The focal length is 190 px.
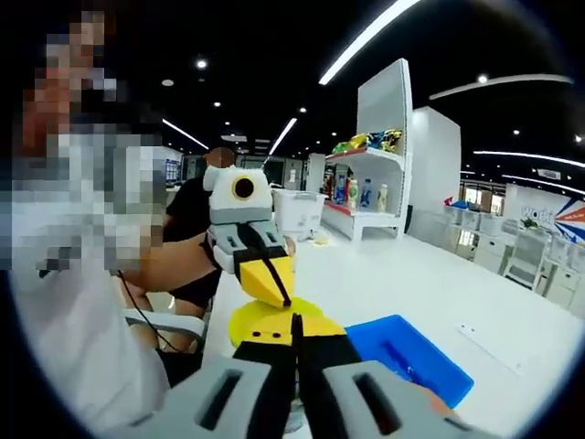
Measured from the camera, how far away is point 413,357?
0.235 m

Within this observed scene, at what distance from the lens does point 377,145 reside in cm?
105.5

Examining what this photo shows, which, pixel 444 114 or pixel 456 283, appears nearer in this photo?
pixel 456 283

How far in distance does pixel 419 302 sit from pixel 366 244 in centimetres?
56.0

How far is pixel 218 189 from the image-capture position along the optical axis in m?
0.208

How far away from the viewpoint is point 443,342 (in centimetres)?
28.0

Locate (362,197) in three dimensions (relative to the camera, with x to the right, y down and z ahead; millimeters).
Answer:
(455, -174, 1407)

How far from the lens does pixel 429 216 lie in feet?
6.195

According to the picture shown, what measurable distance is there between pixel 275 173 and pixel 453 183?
184.41 inches

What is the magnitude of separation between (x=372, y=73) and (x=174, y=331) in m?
3.406

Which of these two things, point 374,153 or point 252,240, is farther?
point 374,153

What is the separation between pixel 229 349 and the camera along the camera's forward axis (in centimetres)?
28.5

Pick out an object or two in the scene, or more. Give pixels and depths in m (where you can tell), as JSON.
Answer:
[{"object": "white shirt", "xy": [72, 311]}, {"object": "blue box", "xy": [411, 358], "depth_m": 0.237}, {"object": "round yellow lid", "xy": [242, 320]}, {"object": "white table", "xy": [458, 294], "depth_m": 0.468}]

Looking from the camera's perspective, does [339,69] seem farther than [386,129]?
Yes

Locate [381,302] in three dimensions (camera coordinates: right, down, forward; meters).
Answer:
(0.224, 0.232, 0.478)

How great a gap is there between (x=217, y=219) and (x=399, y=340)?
1.223ft

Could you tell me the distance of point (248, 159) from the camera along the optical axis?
5.333 meters

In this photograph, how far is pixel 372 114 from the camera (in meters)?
1.361
